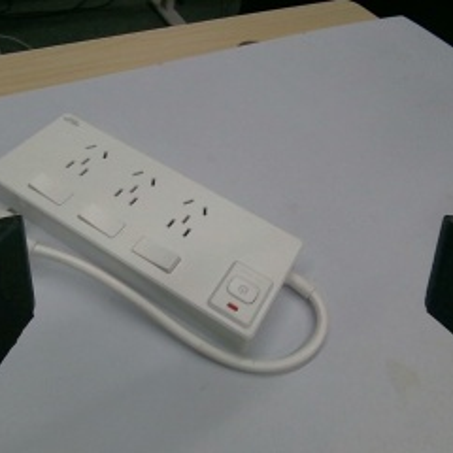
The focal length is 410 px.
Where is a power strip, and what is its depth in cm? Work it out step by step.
Location: (197, 253)
Opposite edges: (9, 152), (272, 297)
Apparent size = sqrt((272 - 9)**2 + (297 - 152)**2) = 300 px
Actual size ~ 21.1 cm
Distance = focal length * actual size / apparent size = 410 * 21.1 / 300 = 28.8 cm
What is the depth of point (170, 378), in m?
0.239
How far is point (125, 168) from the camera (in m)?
0.301
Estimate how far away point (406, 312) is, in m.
0.288
